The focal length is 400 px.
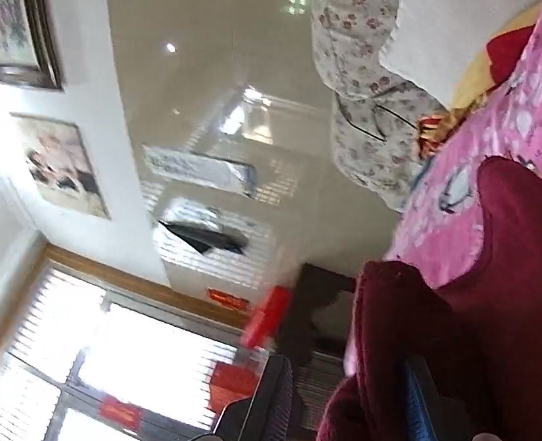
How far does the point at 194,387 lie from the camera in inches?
98.56

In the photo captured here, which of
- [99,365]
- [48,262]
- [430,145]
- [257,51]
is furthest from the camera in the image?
[48,262]

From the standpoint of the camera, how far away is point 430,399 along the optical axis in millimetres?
87

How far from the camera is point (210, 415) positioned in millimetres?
2383

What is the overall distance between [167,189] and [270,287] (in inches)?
33.41

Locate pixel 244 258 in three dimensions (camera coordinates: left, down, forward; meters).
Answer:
(0.147, 0.202, 2.192)

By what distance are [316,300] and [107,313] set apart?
168.6cm

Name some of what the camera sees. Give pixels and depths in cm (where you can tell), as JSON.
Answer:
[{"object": "window", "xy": [88, 377]}, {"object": "garment", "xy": [533, 312], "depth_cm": 10.9}]

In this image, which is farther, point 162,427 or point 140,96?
point 162,427

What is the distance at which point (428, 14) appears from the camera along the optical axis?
0.547 meters

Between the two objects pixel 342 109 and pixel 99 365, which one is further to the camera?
pixel 99 365

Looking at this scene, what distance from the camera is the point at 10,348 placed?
2.531m

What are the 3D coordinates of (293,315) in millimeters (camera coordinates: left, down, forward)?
(-105, 452, 1888)

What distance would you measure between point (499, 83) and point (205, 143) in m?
1.312

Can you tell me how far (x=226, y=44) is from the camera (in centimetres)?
122.8

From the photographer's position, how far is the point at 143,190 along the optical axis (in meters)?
2.024

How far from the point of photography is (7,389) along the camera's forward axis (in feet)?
7.724

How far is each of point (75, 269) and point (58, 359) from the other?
0.707 meters
